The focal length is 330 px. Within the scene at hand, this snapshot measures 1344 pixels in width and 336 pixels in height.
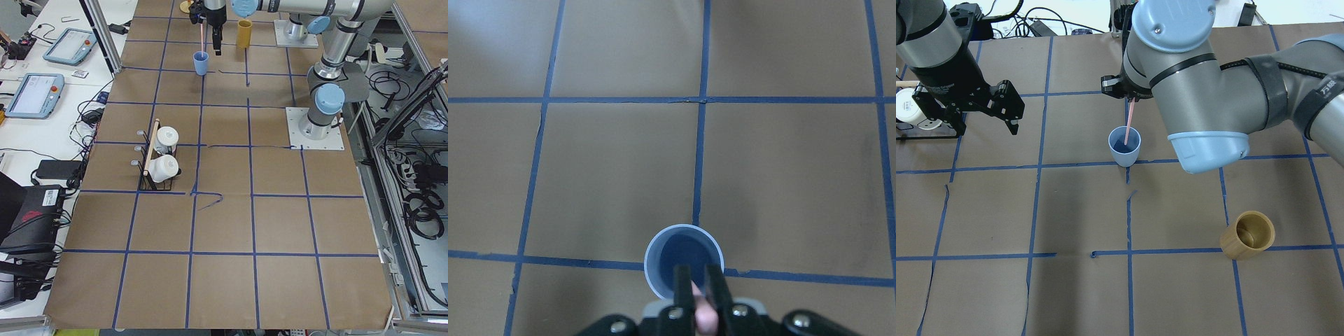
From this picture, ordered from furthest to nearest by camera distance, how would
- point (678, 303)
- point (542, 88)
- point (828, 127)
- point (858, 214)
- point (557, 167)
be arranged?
point (542, 88)
point (557, 167)
point (828, 127)
point (858, 214)
point (678, 303)

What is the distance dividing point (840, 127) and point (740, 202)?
6.65 inches

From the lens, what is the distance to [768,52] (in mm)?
478

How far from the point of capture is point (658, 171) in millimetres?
454

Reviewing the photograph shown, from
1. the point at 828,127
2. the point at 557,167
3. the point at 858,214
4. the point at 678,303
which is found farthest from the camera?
the point at 557,167

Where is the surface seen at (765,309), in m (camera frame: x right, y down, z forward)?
(0.112, 0.172, 0.395)

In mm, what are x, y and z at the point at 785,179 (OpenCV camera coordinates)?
(148, 15, 430)

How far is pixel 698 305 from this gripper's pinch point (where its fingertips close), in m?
0.03

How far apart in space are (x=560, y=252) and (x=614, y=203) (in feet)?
0.32

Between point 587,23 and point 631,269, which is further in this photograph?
point 587,23

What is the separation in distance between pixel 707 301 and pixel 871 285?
342 millimetres

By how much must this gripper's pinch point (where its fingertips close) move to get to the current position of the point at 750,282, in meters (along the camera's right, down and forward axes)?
(0.083, 0.085, 0.245)

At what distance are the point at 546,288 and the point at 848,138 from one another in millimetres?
450

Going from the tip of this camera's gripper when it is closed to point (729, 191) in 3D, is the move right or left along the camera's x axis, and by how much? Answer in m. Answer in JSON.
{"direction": "right", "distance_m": 0.063}

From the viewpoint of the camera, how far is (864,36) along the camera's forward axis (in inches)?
18.34

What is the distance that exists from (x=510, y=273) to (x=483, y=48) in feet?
1.21

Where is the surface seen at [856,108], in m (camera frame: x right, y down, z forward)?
(0.249, -0.082, 0.442)

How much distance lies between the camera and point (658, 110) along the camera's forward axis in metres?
0.48

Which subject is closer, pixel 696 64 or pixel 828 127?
pixel 828 127

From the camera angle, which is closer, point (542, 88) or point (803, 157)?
point (803, 157)

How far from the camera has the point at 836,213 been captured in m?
0.41

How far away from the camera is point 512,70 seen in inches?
20.65

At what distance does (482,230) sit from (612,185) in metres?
0.20

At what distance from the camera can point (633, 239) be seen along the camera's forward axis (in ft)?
1.43

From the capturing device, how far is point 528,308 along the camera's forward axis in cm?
42.9

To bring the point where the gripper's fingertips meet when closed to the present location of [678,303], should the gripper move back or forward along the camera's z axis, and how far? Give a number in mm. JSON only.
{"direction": "back", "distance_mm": 40}

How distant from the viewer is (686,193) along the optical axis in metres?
0.44
